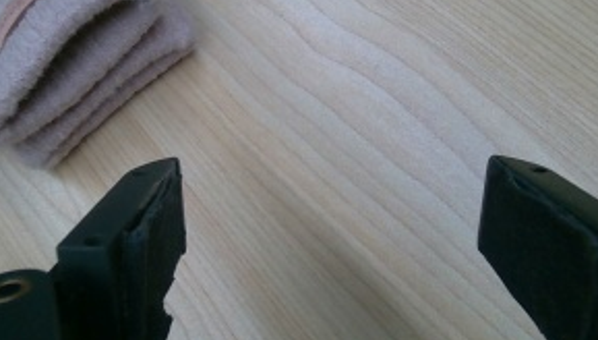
is the spot at pixel (530, 15) further away than 12 cm from cam
(yes/no) Answer: yes
how much deeper in the frame is the spot at pixel (274, 42) than the spot at pixel (452, 320)
(in cm) Answer: ~2.8 cm
The spot at pixel (522, 92) and the spot at pixel (274, 42): distance? (in cm) Answer: ~9.5 cm
is the spot at pixel (257, 27) further away than 8 cm from cam
(yes/no) Answer: yes
Guess how far the spot at pixel (522, 92) is from the lens. (in cm) Answer: ~16.6 cm
Compute the depth of the spot at pixel (181, 330) in camera coordinates. (in cm) Answer: ~14.8 cm
Report the depth value at the spot at pixel (336, 309). (in cm) Answer: ~14.8 cm
